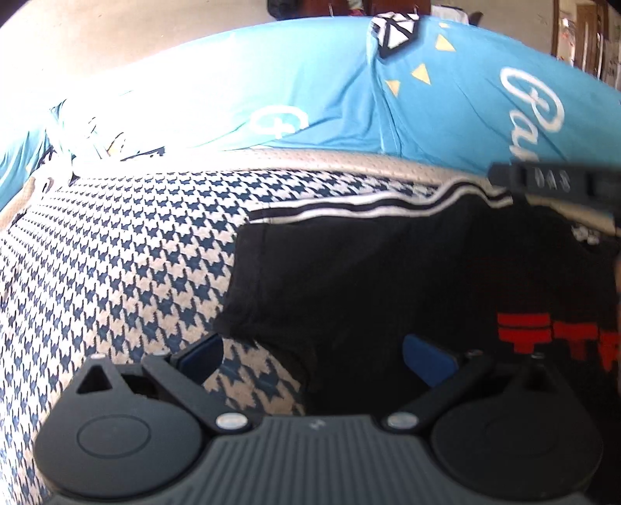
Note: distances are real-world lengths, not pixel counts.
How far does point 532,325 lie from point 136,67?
578 mm

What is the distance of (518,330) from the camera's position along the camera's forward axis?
0.146 meters

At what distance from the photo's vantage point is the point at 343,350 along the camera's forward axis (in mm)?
156

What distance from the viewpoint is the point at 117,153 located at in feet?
1.324

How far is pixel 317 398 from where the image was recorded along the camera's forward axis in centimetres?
14.4

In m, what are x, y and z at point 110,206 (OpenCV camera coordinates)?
(-0.271, -0.081, 0.302)

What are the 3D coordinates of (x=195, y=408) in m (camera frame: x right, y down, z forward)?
(-0.031, 0.035, 0.062)

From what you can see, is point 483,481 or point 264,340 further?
point 264,340

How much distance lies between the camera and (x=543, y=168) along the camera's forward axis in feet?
0.362

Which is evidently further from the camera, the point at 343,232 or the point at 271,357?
the point at 343,232

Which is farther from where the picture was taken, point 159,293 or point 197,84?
point 197,84

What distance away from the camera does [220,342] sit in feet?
0.420

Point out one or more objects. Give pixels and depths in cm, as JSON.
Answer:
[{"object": "houndstooth cover", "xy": [116, 272], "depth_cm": 22.5}, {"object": "black garment", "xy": [388, 280], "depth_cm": 18.1}, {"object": "blue shirt", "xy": [330, 101], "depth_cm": 27.6}]

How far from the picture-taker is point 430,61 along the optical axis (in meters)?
0.223

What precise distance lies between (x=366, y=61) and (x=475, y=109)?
0.402 feet

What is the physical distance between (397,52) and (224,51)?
8.30 inches

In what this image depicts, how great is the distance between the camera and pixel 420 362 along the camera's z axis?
0.114 meters

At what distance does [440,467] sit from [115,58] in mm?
1252
